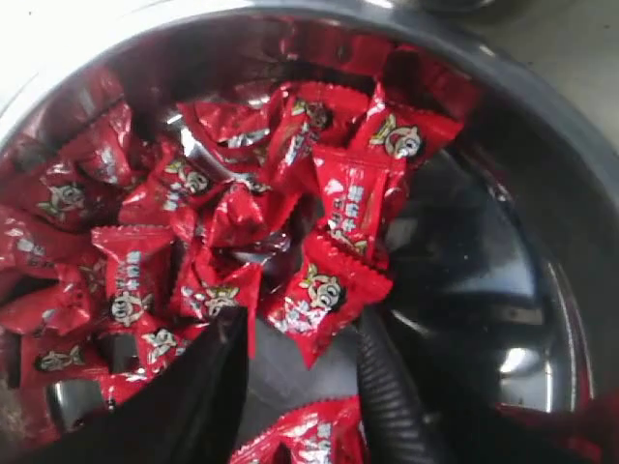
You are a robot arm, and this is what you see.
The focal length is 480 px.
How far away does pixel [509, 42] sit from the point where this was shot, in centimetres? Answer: ~14.8 cm
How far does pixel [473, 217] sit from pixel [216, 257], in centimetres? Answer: ~8.3 cm
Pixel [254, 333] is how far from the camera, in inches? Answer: ~6.6 in
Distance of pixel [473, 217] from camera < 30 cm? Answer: yes
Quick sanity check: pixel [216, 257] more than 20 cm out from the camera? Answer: no
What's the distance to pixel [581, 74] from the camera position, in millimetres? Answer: ~143 mm
